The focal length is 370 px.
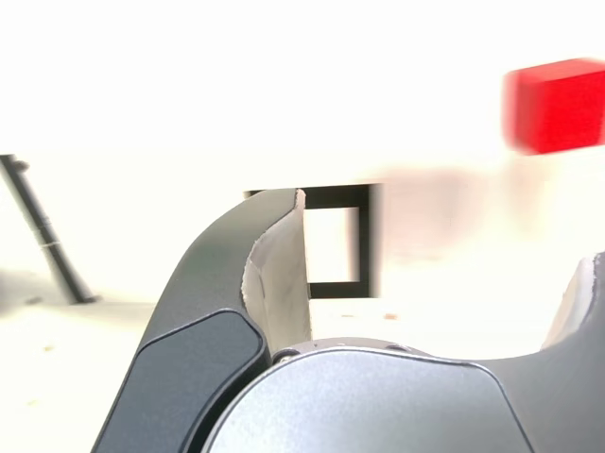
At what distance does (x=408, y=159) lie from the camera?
0.25 meters

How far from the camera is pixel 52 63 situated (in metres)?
0.24

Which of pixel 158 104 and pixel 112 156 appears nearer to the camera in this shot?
pixel 158 104

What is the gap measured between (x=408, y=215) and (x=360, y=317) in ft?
0.36

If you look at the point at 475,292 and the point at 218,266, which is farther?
the point at 475,292

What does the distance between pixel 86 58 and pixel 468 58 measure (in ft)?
0.79

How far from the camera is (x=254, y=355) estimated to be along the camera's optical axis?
6.5 centimetres

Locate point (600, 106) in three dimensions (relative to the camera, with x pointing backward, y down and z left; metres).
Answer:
(-0.188, -0.062, -0.155)

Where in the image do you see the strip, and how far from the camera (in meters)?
(42,231), 0.311 meters

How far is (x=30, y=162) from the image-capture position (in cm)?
27.9

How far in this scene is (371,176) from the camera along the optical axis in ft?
0.86

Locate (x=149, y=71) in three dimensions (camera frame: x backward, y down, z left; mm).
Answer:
(-238, -101, 97)

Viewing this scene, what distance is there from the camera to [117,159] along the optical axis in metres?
0.27

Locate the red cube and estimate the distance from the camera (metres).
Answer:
[559, 104], 0.189 metres

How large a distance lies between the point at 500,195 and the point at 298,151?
147 millimetres

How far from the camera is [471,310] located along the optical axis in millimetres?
315

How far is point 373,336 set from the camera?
34.0cm

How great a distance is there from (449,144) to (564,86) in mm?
71

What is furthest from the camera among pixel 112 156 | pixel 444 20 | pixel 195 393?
pixel 112 156
